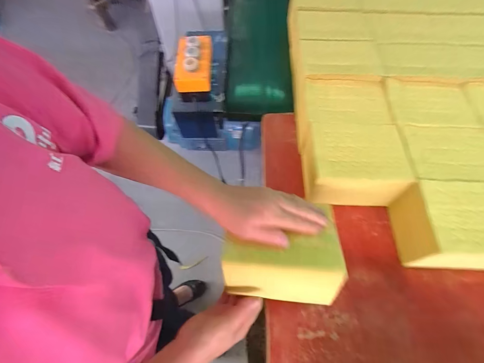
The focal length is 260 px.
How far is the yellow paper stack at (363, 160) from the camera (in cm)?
48.7
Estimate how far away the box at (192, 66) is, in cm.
58.3
